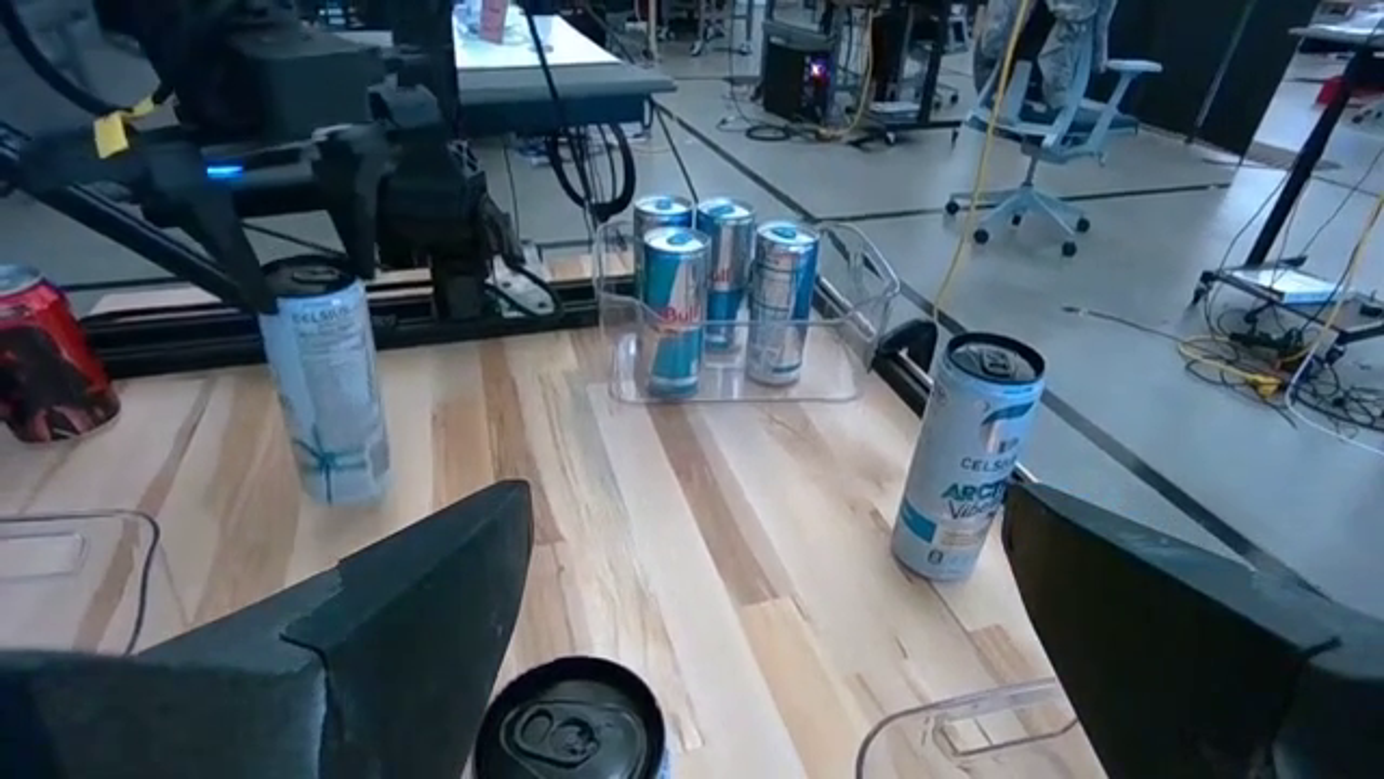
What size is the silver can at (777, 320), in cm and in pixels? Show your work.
Actual size ≈ 14.2 cm
Endpoints: (769, 384), (790, 223)
Size in the image = sqrt((790 - 769)^2 + (384 - 223)^2) = 162 px
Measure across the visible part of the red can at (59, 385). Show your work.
Actual size ≈ 11.1 cm
Endpoints: (59, 291), (59, 438)
Size in the image = 438 - 291 = 147 px
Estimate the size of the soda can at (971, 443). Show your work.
Actual size ≈ 16.0 cm
Endpoints: (935, 577), (1001, 335)
Size in the image = sqrt((1001 - 935)^2 + (577 - 335)^2) = 251 px
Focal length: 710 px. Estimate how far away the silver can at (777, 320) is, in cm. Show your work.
Distance = focal length * actual size / size in the image = 710 * 14.2 / 162 = 62.2 cm
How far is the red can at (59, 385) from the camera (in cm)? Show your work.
Distance = focal length * actual size / size in the image = 710 * 11.1 / 147 = 53.6 cm
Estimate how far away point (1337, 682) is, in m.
0.056
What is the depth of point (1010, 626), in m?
0.431
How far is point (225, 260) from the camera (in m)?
0.351
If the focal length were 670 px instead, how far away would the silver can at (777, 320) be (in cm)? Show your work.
Distance = focal length * actual size / size in the image = 670 * 14.2 / 162 = 58.7 cm
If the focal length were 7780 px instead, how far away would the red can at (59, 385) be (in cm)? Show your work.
Distance = focal length * actual size / size in the image = 7780 * 11.1 / 147 = 587.5 cm
